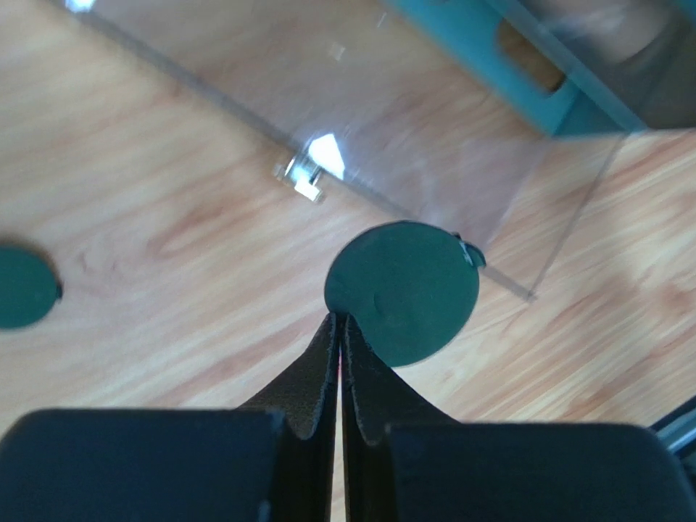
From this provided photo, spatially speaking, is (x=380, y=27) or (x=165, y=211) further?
(x=380, y=27)

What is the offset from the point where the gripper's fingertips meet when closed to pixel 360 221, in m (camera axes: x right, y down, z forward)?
(0.011, -0.048, 0.184)

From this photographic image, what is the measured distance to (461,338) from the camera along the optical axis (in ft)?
1.23

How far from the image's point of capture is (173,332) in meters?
0.31

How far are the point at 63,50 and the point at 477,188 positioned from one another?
28.2cm

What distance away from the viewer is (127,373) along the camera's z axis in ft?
0.99

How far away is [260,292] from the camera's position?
12.61 inches

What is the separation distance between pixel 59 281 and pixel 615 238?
0.42 meters

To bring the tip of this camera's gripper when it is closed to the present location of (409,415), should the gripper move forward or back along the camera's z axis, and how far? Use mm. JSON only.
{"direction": "back", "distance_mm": 72}

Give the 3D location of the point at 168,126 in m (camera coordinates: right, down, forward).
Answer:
(-0.109, -0.082, 0.285)

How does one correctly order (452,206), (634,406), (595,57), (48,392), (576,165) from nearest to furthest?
(595,57), (48,392), (452,206), (576,165), (634,406)

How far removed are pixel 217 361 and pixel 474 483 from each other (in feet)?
1.02

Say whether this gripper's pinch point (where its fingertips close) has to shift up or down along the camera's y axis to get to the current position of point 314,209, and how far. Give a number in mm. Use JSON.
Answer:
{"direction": "up", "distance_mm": 55}

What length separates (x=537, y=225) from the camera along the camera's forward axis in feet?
1.24

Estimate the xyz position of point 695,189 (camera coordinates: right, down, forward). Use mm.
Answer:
(313, -64, 423)

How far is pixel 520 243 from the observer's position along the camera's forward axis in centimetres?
37.7

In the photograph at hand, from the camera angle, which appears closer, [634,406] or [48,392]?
[48,392]

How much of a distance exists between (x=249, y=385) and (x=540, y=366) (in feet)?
0.81

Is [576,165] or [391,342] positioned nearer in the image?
[391,342]

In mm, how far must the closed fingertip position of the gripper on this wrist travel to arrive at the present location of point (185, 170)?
190

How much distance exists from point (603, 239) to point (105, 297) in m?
0.39

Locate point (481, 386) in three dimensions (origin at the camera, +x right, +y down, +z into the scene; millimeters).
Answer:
(111, 104, 391)

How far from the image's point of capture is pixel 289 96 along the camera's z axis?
304 mm

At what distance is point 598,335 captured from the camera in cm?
41.9

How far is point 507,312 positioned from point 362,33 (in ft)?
0.78

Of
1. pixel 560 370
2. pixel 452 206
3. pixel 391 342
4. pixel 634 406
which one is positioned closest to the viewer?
pixel 391 342

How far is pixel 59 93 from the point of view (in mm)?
265
